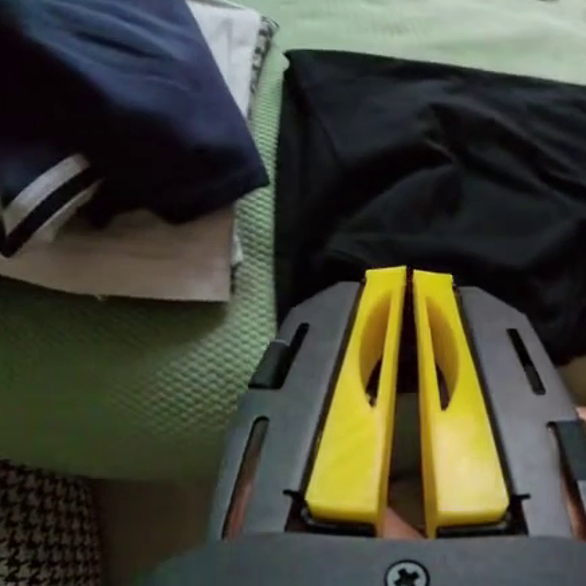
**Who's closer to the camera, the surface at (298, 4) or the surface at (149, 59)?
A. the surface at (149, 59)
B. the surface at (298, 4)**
A.

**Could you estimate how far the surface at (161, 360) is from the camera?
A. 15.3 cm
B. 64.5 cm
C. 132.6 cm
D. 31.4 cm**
D.

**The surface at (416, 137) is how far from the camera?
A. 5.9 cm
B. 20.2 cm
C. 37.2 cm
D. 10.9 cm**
C.

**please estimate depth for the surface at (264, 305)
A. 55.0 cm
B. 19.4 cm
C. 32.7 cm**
C.

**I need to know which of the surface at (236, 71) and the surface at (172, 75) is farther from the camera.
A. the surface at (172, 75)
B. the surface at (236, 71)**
B.

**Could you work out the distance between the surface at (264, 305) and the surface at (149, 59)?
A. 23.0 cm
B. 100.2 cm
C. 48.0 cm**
A.

